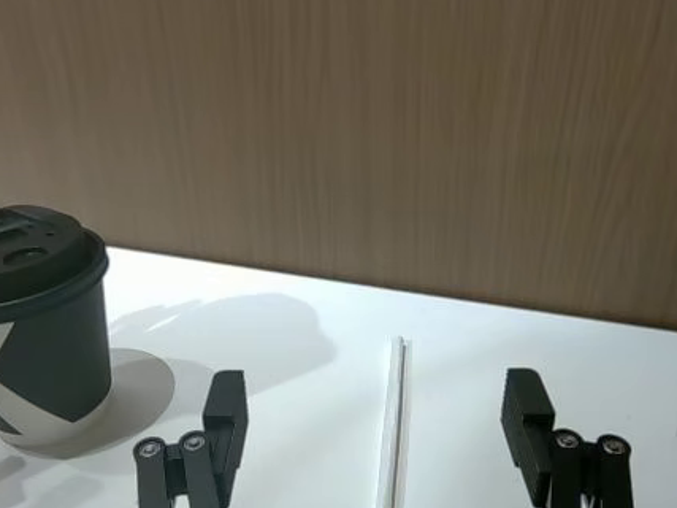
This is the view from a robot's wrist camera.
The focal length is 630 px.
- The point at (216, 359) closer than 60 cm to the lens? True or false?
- true
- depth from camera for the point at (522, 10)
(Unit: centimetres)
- 34.9 cm
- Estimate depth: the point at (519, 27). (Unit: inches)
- 13.9 in
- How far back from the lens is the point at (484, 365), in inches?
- 14.9 in
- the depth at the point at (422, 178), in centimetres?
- 41.5 cm
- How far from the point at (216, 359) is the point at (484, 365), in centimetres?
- 16.5 cm
